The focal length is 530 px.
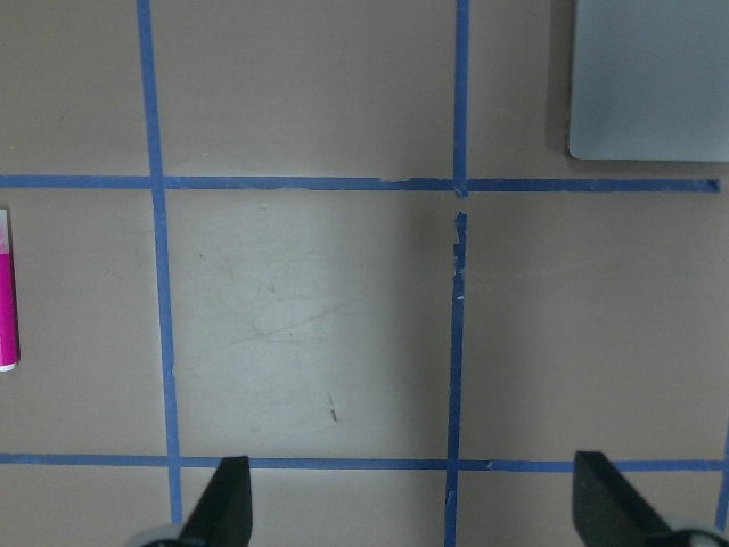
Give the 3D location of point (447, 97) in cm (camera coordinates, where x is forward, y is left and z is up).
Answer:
(41.1, -6.2, 13.9)

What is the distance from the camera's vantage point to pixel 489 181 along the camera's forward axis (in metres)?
0.422

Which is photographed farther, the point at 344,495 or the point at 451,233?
the point at 344,495

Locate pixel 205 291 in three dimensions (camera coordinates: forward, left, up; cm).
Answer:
(43.8, 13.4, -1.3)

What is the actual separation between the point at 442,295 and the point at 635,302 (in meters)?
0.160

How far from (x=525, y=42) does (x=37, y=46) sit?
37.5cm

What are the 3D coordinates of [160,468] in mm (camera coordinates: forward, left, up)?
(466, 183, -171)

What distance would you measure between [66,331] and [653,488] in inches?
20.76

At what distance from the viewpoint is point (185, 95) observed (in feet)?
1.348

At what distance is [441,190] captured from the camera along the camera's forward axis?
1.389 feet

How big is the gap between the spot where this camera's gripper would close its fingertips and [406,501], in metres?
0.343

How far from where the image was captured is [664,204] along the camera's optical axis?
0.423 meters

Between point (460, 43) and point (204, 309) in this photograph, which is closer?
point (460, 43)

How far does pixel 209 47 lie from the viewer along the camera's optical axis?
0.405 meters

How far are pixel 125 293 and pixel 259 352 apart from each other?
120 mm

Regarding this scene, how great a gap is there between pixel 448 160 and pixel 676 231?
0.194 m

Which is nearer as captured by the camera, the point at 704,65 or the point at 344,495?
the point at 704,65

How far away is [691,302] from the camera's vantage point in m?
0.437

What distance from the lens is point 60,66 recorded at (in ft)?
1.337

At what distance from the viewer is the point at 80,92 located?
1.348 ft

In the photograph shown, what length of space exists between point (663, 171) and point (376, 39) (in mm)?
249

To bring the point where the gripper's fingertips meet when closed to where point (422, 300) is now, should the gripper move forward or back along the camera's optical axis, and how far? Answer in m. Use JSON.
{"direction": "forward", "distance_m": 0.279}

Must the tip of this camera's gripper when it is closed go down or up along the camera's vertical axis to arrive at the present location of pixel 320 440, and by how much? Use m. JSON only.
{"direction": "down", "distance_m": 0.086}

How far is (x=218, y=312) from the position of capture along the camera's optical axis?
0.442 metres

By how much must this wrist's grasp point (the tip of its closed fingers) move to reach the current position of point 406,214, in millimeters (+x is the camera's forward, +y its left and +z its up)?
(266, -19, 107)
